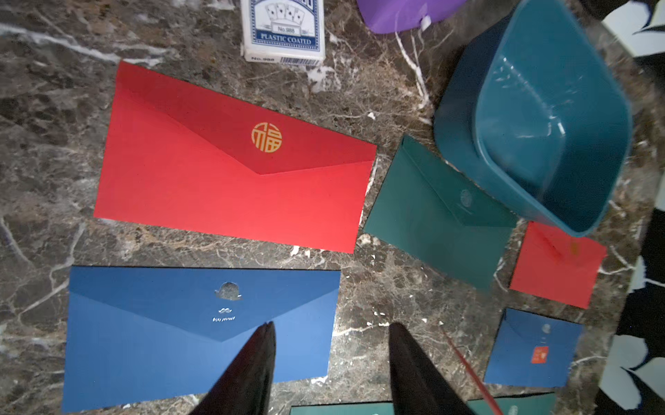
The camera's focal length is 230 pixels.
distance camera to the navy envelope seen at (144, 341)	19.4 cm.
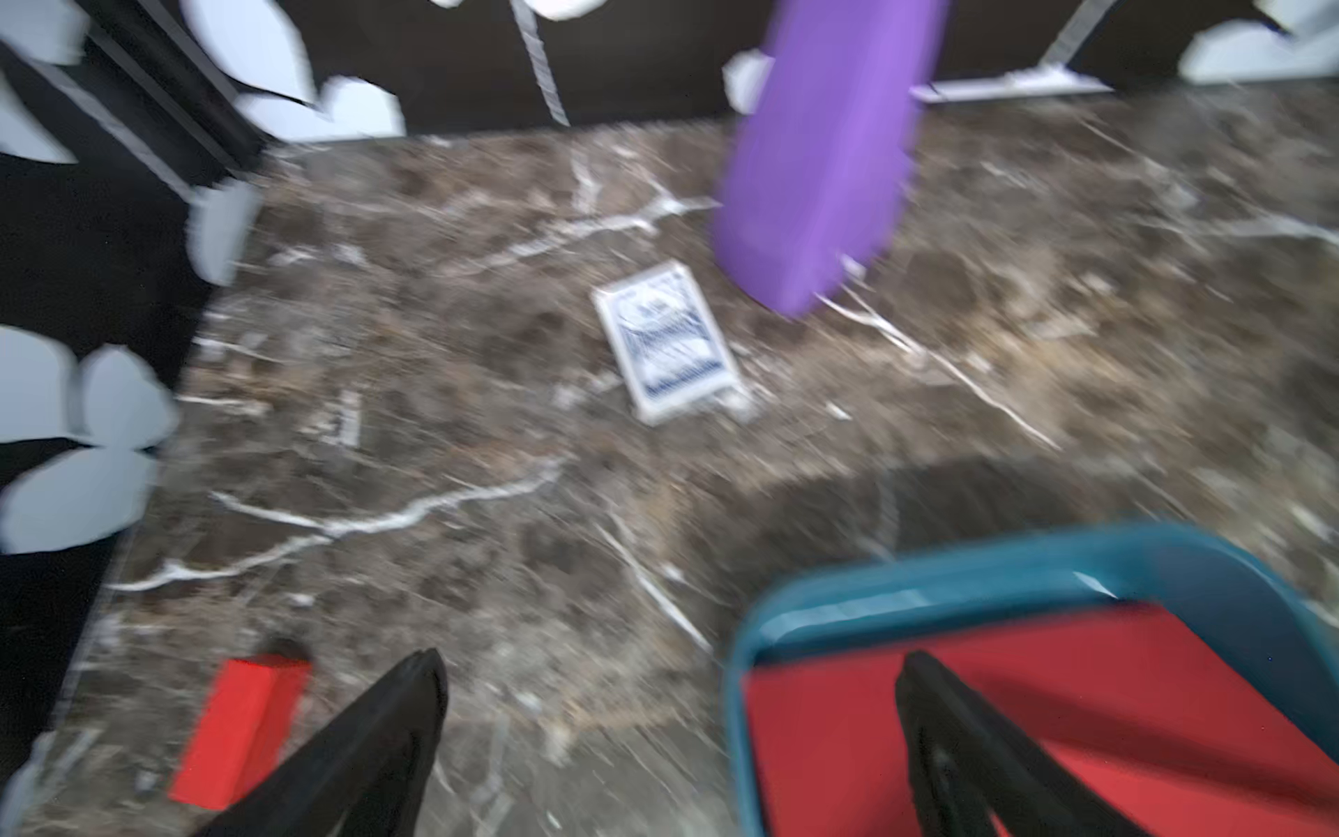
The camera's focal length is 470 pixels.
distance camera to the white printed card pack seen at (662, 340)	31.0 cm.
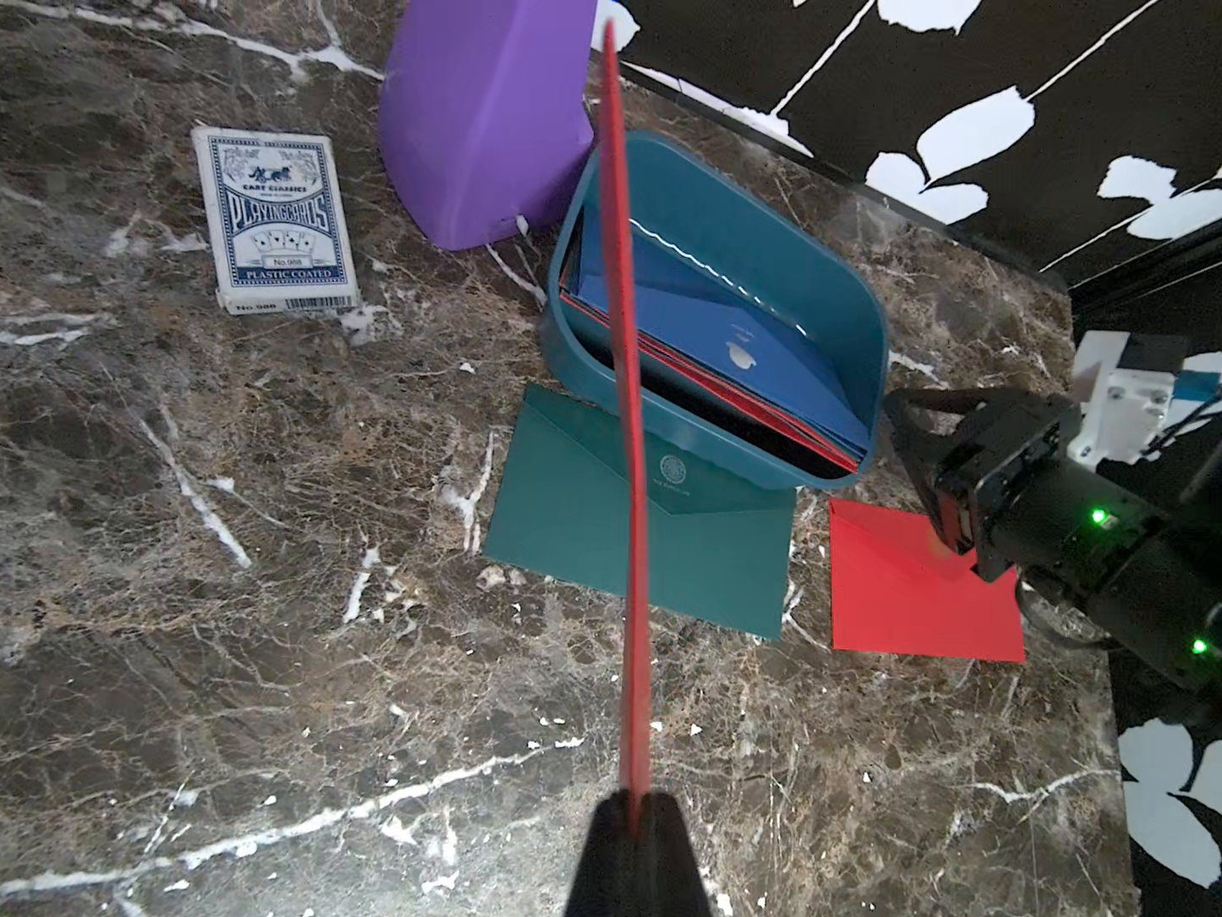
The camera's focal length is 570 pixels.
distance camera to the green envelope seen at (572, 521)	36.8 cm.
